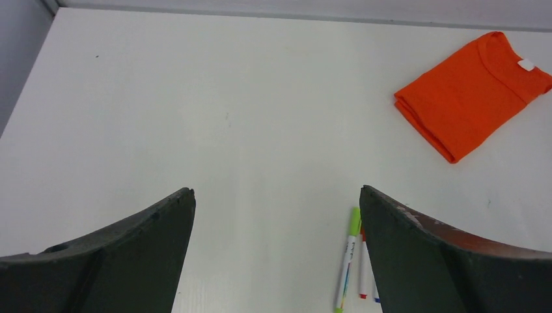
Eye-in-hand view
Operator: Could you tell me how far to the left or right the green pen seen at (342, 287) is from the fingers? (Unit: centimeters) Leave out the unit. Use signs: + is right.
Robot: +8
Operator: If the hand keeps moving straight where it points, how far until the fingertips are level with the green pen seen at (342, 287)? (Unit: centimeters) Leave out the unit.
Robot: 2
